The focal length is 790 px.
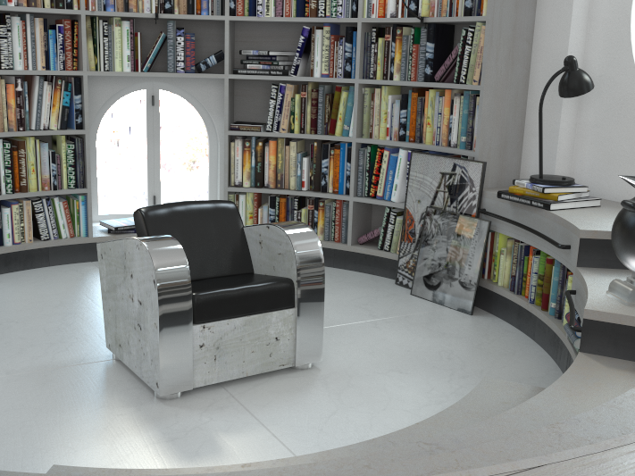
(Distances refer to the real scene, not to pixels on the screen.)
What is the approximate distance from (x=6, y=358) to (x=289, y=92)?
8.64ft

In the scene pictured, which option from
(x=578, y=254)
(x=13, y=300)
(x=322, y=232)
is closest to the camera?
(x=578, y=254)

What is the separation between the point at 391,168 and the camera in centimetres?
514

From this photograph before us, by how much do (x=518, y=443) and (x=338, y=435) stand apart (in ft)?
4.01

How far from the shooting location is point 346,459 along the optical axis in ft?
7.08

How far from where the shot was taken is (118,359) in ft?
12.1

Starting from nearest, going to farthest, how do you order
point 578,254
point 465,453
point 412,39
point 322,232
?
1. point 465,453
2. point 578,254
3. point 412,39
4. point 322,232

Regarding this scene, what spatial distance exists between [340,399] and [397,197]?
2.07 meters

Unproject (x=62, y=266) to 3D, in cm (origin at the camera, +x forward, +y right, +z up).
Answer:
(526, -171, -19)

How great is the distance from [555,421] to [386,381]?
120cm

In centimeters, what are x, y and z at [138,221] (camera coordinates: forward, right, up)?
(369, -84, 8)

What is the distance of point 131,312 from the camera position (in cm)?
341

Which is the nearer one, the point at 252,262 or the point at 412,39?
the point at 252,262

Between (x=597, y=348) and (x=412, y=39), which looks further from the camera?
(x=412, y=39)

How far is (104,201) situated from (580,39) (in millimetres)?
27397

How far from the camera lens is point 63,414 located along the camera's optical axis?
3.11 m

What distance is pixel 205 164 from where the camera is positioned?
32.1m

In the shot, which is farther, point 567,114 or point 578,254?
point 567,114

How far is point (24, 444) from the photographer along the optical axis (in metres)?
2.87

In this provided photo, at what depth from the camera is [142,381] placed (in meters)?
3.46

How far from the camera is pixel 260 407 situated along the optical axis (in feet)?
10.7

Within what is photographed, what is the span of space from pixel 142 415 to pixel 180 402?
0.63 feet

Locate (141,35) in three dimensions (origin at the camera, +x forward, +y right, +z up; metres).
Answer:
(5.51, -1.23, 1.41)
